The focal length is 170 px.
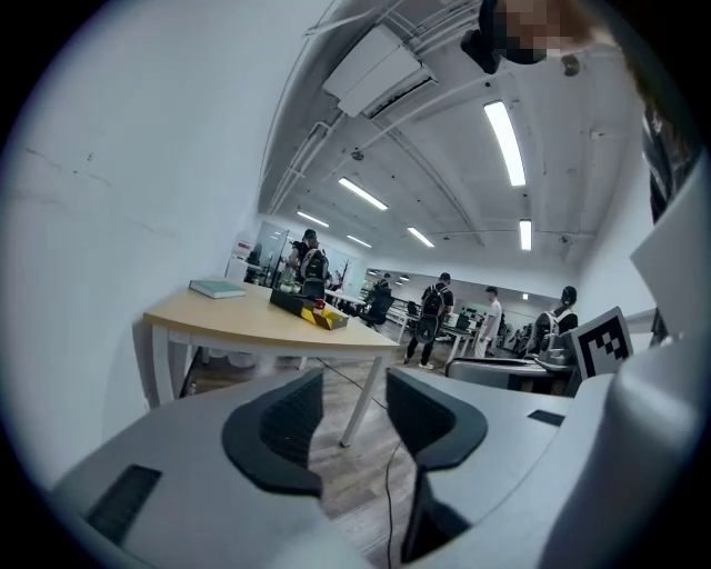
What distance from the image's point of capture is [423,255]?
5.424m

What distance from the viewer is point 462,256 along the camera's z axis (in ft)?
15.778

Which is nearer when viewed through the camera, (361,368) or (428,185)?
(361,368)

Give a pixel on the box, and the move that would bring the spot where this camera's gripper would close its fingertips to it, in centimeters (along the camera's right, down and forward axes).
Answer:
(319, 318), offset (-17.9, 10.9, 66.3)

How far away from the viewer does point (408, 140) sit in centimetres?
218.0

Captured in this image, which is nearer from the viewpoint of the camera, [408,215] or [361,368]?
[361,368]

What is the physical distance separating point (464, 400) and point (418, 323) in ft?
9.754

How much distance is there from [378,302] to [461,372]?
368.3 cm

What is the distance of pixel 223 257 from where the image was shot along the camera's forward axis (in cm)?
166.2

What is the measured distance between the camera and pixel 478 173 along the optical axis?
2.336m

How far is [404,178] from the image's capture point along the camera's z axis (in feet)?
10.982

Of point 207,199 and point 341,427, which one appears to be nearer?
point 207,199

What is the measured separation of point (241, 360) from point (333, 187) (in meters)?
4.728

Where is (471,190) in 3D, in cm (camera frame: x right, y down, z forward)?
(240.0, -193.8, 280.3)

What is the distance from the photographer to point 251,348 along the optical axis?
1.491 feet

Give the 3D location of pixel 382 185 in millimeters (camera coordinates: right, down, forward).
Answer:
(682, -2493, 3834)

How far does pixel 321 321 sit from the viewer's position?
2.517ft

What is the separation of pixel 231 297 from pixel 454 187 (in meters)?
4.040
